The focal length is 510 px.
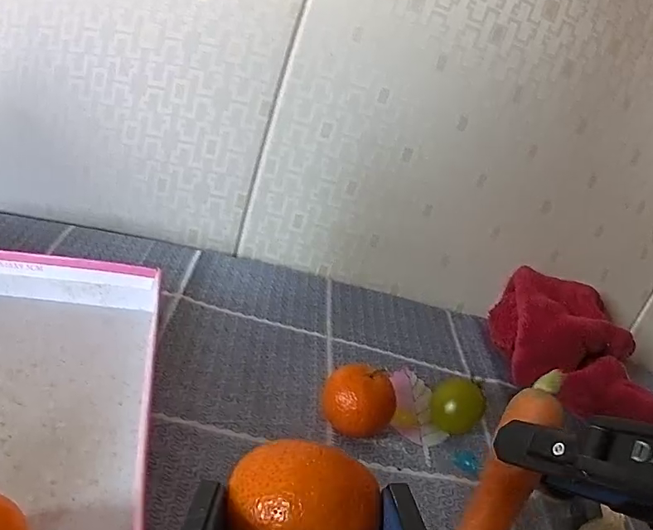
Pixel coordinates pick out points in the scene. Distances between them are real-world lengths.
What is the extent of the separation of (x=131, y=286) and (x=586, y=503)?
29.7 centimetres

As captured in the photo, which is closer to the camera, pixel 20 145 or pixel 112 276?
pixel 112 276

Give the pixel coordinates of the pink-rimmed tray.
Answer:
[142,363]

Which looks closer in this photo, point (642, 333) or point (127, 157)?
point (127, 157)

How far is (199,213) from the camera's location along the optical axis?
0.389 meters

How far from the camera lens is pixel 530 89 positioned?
0.352m

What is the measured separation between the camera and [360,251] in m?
0.412

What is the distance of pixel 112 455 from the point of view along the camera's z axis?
0.656 ft

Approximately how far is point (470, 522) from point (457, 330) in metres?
0.212

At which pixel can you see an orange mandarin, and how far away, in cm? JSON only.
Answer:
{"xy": [303, 516], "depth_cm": 9.7}

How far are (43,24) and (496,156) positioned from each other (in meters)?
0.356

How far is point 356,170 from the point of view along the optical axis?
38.0 cm

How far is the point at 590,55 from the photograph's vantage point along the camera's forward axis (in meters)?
0.338

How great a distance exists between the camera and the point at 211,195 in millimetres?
383

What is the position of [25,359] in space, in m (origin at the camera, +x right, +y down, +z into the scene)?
(-0.159, 0.044, 0.232)

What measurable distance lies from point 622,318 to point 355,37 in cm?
36.3

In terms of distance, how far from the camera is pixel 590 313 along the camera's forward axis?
1.227 feet

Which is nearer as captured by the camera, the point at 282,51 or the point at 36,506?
the point at 36,506

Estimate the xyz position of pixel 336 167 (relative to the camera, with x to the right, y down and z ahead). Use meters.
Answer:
(0.008, -0.073, 0.379)
